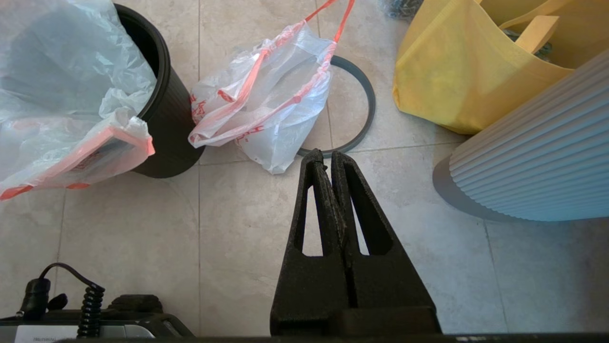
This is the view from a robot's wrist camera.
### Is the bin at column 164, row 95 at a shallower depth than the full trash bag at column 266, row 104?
Yes

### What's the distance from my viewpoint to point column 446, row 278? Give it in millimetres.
About 629 mm

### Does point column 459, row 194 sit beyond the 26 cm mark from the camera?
Yes

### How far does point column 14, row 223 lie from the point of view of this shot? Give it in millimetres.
About 668 mm

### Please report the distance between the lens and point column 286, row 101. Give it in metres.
About 0.550 m

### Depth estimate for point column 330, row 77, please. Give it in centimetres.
About 55.5 cm

